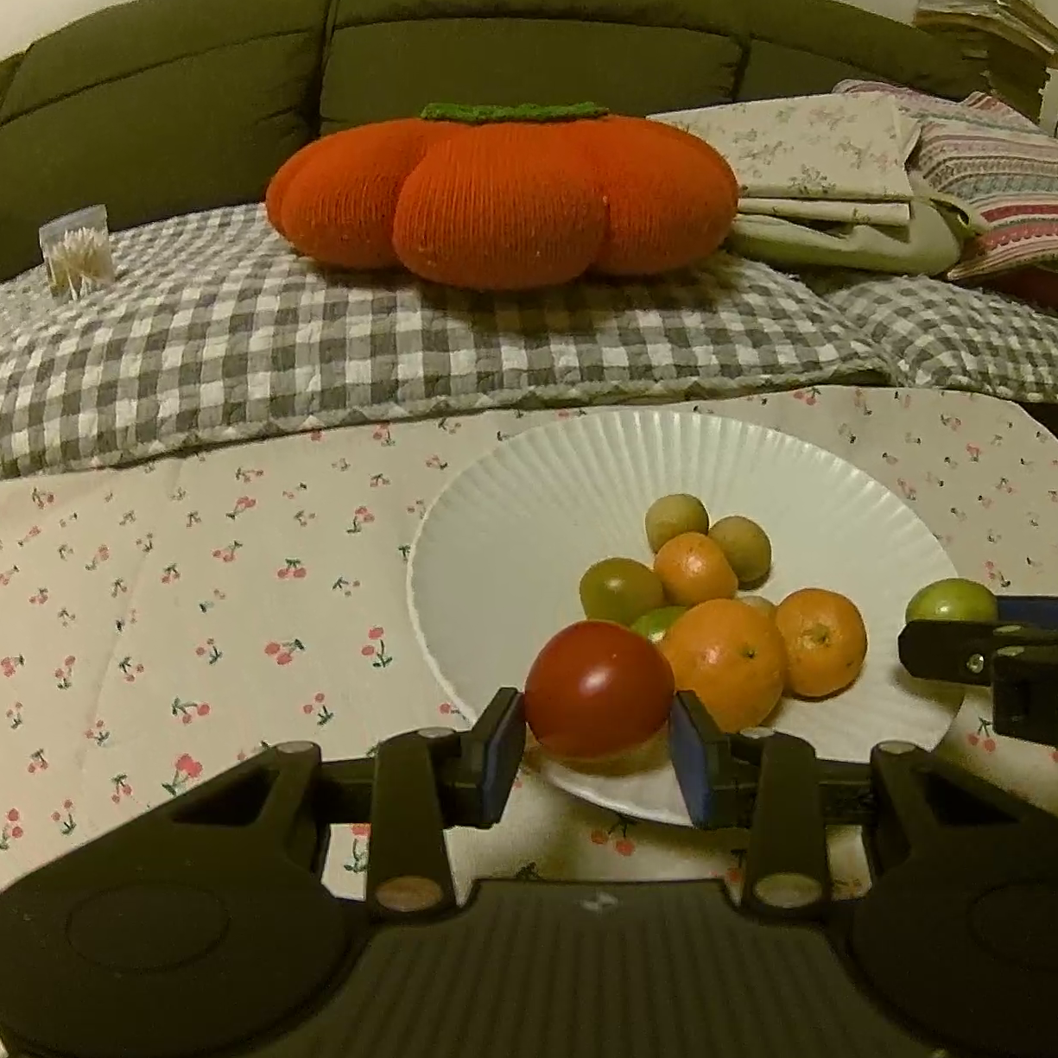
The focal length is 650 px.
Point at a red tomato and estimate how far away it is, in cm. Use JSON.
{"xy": [598, 700], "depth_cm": 14.4}
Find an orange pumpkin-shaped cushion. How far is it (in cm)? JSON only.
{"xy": [503, 198], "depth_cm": 32.5}
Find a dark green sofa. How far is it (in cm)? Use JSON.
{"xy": [174, 85], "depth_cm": 54.8}
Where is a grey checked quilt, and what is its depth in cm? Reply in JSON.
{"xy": [346, 352], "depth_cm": 34.6}
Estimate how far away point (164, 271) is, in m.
0.415
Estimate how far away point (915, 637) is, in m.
0.181
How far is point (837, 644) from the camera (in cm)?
20.0
